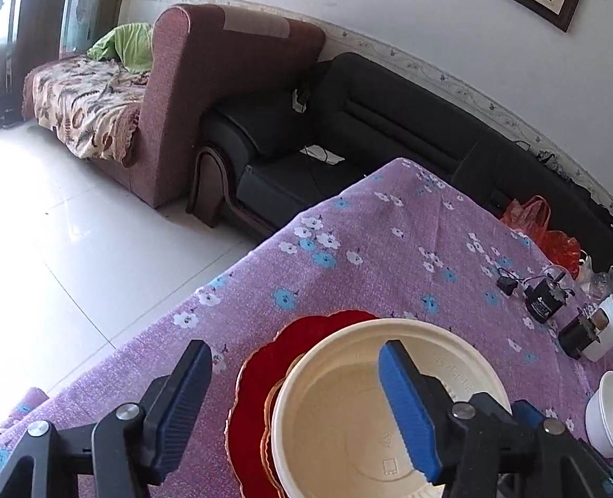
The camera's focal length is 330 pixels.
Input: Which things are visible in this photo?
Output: Gripper fingers, bowl, red scalloped-edged item, floral tablecloth, sofas, plastic bag, tiled floor
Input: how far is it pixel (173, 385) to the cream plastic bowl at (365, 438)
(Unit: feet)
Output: It's about 0.5 feet.
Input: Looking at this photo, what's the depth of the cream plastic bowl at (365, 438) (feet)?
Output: About 0.6 feet.
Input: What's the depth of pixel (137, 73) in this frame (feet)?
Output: It's roughly 5.5 feet from the lens.
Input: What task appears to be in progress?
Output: The gripper appears to be positioned over a bowl on the table, possibly to handle it.
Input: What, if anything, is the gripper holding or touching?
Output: Possibly the cream bowl; contact is unclear
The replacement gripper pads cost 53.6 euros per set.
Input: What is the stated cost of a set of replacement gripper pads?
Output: 53.6 euros
